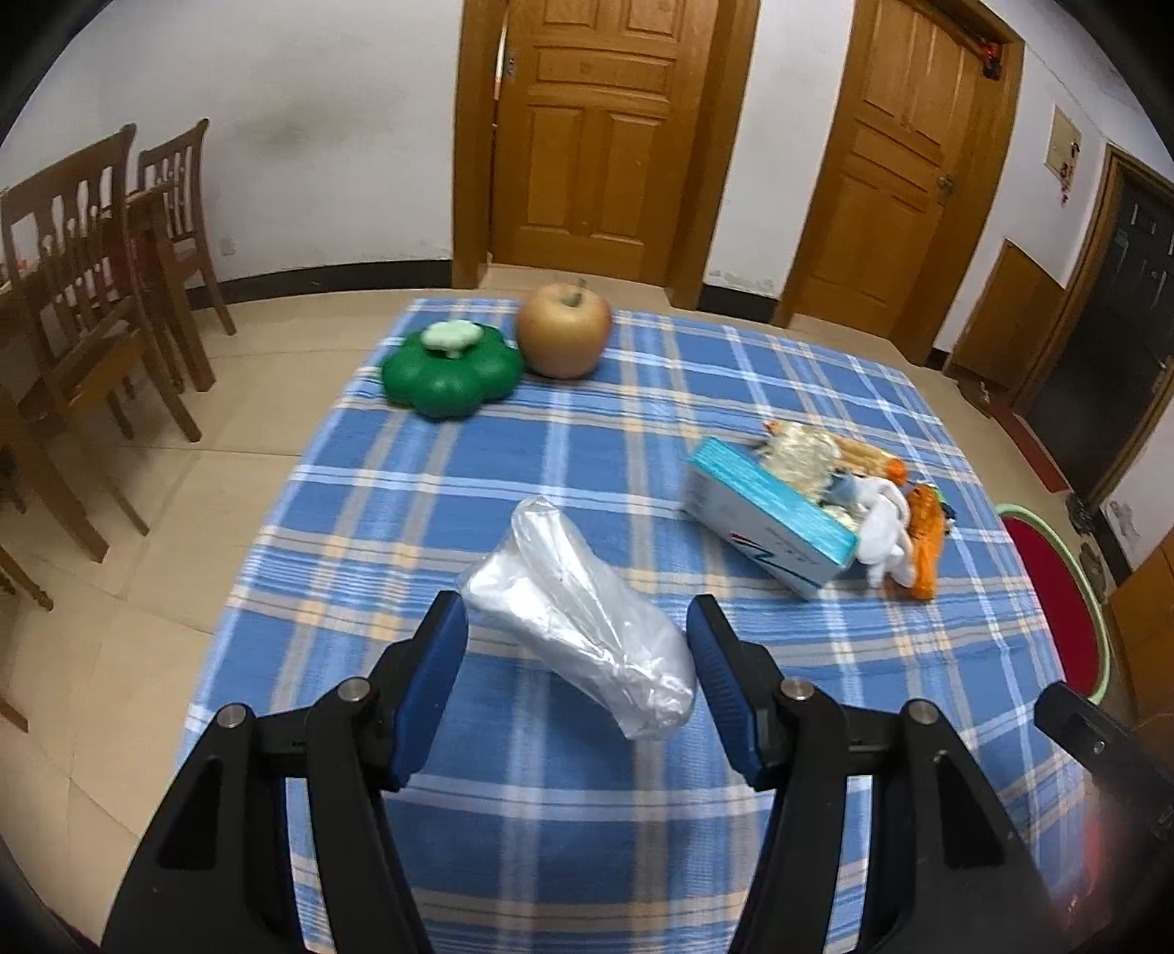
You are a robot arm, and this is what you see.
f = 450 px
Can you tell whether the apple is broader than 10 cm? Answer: Nope
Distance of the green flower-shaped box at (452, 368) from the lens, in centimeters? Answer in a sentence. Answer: From the viewpoint of this photo, the green flower-shaped box at (452, 368) is 26.9 cm away.
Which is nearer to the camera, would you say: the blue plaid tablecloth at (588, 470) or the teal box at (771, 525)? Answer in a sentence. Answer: Measured from the camera, the closer of the blue plaid tablecloth and the teal box at (771, 525) is the teal box.
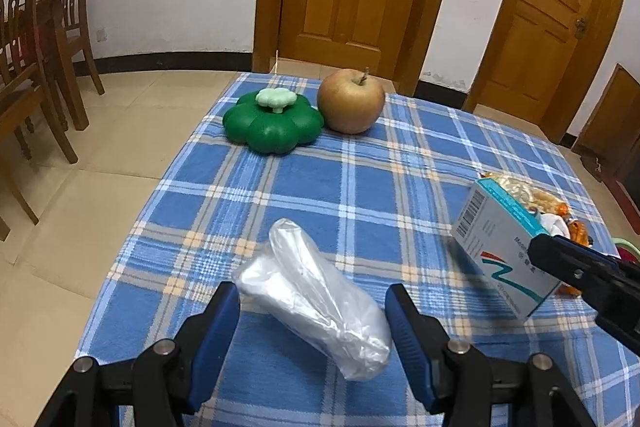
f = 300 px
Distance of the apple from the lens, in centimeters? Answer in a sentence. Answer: From the viewpoint of this photo, the apple is 26.9 cm away.
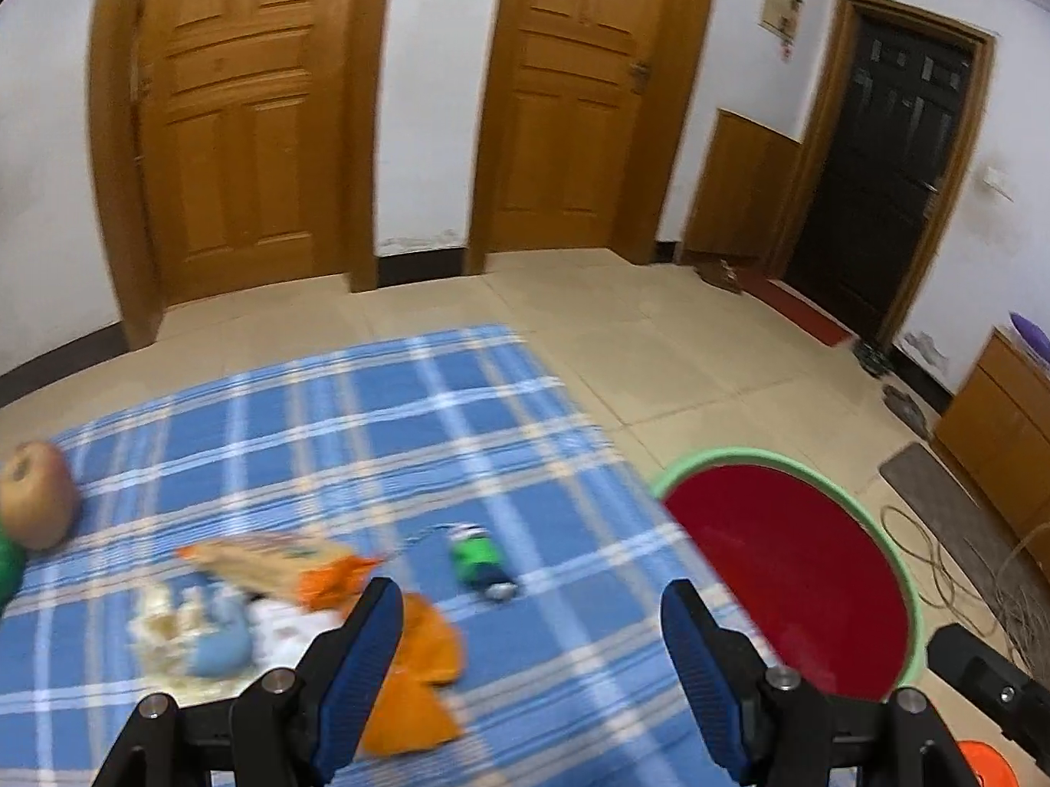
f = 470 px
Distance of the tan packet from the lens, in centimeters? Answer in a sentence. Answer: From the viewpoint of this photo, the tan packet is 17.1 cm away.
